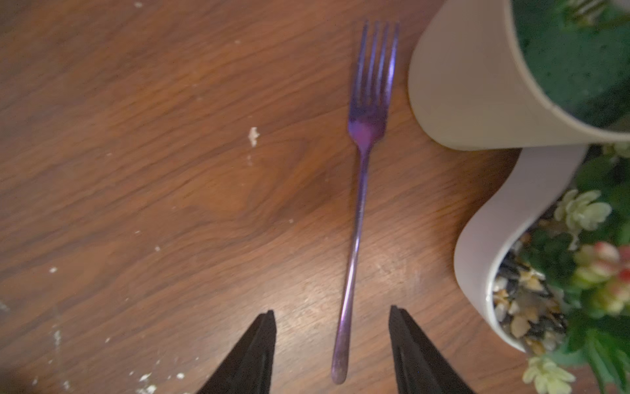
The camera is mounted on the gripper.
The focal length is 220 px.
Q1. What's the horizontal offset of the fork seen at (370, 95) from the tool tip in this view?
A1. 0.029 m to the right

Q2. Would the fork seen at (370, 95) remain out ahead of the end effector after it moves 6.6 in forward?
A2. no

